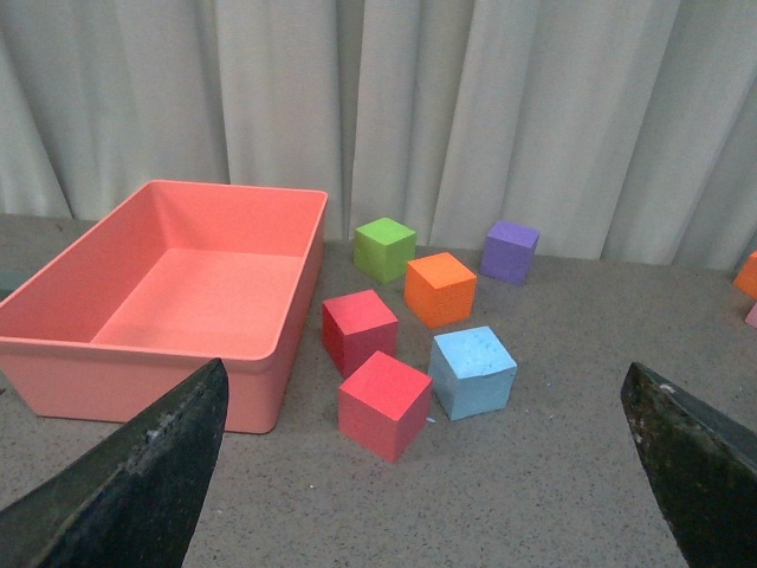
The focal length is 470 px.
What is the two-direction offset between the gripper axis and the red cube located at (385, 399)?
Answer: left 0.3 centimeters; down 20.3 centimeters
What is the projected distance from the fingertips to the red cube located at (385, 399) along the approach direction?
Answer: 21.6 centimeters
